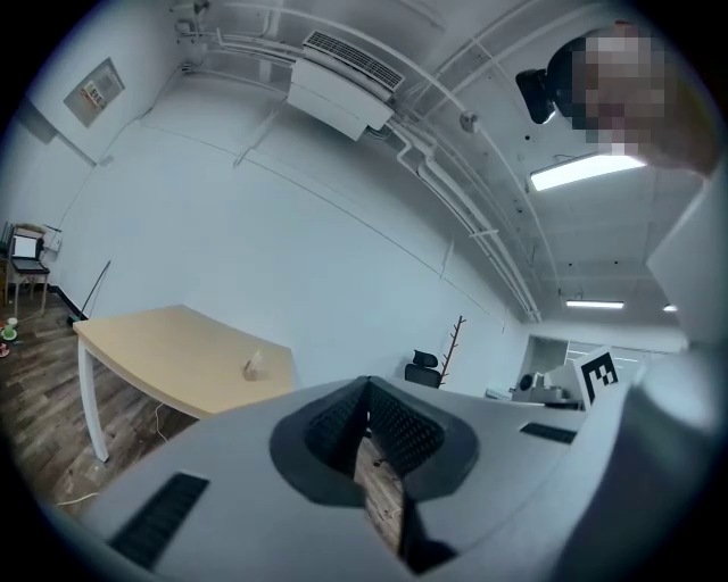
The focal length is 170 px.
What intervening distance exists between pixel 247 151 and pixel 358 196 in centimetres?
117.2

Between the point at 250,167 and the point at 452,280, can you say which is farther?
the point at 452,280

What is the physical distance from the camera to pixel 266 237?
1277mm

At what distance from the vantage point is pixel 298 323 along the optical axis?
4.612 feet

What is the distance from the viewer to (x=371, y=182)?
1701 mm

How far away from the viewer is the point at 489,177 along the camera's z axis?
6.044 ft

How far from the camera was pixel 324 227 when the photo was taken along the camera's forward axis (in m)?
1.493

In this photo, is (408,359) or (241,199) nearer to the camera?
(241,199)

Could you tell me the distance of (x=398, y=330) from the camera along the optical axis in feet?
6.118

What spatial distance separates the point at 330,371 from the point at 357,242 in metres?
1.264

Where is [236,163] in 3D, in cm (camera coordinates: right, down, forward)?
(-114.0, -113.6, 109.6)

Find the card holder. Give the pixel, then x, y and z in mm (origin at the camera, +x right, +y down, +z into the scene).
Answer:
(253, 365), at (-555, 371, 728)

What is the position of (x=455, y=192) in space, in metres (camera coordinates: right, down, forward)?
(0.930, -1.013, 1.506)

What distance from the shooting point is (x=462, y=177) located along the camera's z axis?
1.985 m

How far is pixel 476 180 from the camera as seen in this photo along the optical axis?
1628 mm

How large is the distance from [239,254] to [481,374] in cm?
416.3

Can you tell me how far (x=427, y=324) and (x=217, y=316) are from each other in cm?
217.0
